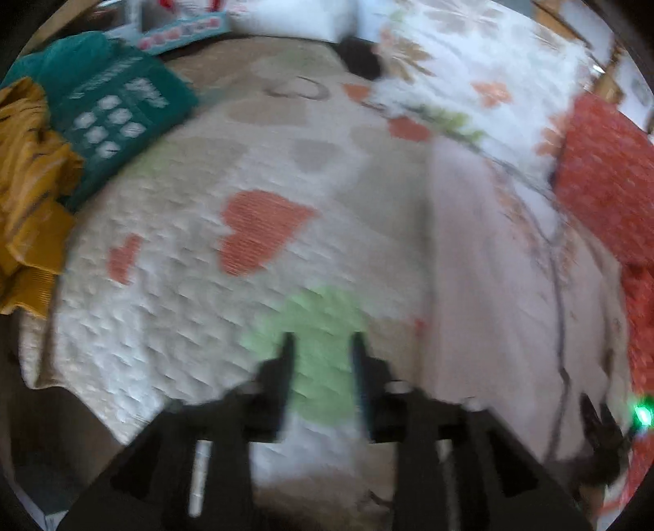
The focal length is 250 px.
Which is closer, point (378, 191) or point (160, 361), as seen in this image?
point (160, 361)

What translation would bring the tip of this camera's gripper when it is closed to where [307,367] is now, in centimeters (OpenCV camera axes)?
(-1.1, 2.8, 3.0)

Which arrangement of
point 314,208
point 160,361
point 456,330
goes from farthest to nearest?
point 314,208, point 456,330, point 160,361

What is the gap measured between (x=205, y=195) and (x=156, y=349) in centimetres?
14.4

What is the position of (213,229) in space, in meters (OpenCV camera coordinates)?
(-0.094, -0.037, 0.197)

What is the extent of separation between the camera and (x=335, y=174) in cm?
25.9

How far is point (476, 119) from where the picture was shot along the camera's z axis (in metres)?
0.327

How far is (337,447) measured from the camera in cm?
14.0

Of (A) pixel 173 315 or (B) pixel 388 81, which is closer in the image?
(A) pixel 173 315

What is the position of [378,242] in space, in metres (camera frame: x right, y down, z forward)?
(0.050, -0.029, 0.228)

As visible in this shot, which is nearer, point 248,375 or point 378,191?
point 248,375

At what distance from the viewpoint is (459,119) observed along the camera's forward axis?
34.1 centimetres

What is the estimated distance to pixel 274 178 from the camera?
0.782 feet

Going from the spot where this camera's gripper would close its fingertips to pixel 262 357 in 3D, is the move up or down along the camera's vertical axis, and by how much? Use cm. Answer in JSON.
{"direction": "down", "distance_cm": 2.1}

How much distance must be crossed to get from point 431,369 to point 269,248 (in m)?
0.161

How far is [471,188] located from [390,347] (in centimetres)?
28.3

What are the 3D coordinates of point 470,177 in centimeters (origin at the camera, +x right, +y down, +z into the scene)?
(22.9, -15.0, 32.5)

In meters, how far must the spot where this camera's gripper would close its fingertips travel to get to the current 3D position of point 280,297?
0.061

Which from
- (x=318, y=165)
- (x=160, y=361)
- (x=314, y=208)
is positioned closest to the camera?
(x=160, y=361)

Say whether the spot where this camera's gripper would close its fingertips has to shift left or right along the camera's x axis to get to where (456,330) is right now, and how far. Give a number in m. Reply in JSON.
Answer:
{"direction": "right", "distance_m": 0.117}

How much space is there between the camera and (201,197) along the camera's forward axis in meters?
0.208

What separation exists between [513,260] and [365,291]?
22.5 centimetres

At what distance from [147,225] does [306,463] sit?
0.751 feet

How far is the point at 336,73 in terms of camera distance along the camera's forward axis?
0.424 m

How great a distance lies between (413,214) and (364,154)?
0.102 metres

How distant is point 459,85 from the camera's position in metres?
0.308

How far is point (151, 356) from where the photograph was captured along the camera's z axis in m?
0.140
